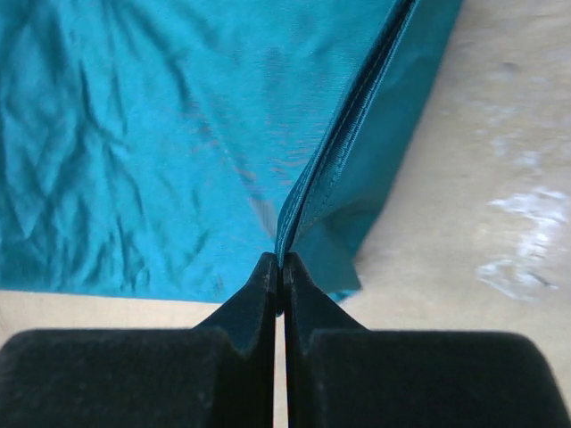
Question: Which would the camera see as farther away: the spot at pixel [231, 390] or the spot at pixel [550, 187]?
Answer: spot at pixel [550, 187]

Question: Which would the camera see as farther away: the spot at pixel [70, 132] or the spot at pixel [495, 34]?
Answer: spot at pixel [70, 132]

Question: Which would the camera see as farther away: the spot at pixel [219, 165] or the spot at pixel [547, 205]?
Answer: spot at pixel [219, 165]

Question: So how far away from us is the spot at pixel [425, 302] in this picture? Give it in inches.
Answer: 8.3

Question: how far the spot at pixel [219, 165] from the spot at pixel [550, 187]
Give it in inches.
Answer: 6.4

